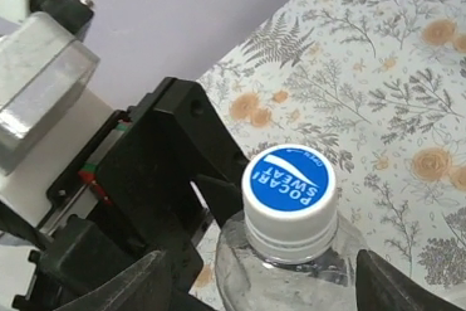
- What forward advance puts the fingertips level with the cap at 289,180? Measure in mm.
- 20 mm.
